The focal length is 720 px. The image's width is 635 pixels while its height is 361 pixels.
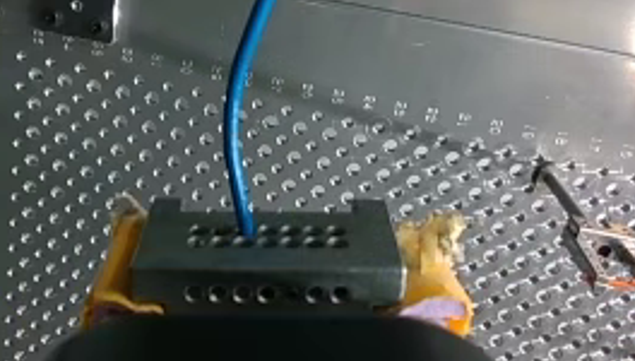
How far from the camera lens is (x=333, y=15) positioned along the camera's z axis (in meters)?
0.448

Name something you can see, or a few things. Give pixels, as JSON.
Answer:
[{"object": "dark grey rectangular connector", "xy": [263, 261]}, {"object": "thin blue cable", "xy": [239, 104]}]

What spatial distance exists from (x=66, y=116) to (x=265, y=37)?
0.485 ft

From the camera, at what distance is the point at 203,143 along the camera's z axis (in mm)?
480

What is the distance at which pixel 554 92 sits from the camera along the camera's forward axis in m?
0.453

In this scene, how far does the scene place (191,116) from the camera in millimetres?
474

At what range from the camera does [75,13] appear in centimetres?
45.3

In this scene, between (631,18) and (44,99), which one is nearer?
(631,18)

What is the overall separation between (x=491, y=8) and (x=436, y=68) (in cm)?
4.6

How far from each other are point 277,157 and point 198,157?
0.178ft

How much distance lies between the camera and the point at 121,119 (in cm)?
48.0

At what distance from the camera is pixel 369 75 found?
458mm

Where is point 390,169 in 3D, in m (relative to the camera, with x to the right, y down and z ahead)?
(0.048, -0.007, 0.475)

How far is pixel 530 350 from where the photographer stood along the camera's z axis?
50.9 cm

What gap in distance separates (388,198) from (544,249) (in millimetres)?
108

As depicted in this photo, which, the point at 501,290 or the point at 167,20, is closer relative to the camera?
the point at 167,20

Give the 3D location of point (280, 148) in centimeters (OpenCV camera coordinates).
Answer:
(-2.5, -2.2, 47.6)
